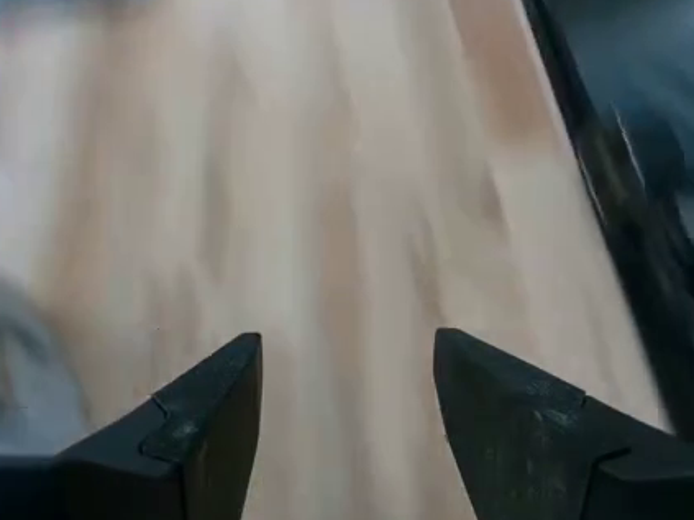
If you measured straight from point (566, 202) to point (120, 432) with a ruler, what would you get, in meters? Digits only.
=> 0.335
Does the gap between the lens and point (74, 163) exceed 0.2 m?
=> Yes.
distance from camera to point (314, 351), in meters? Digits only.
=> 0.313
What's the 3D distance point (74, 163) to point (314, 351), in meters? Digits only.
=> 0.240
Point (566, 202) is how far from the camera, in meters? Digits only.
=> 0.349
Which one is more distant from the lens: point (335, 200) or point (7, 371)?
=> point (335, 200)
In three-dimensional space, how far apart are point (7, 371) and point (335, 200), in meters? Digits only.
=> 0.221
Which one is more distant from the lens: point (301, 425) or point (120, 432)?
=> point (301, 425)
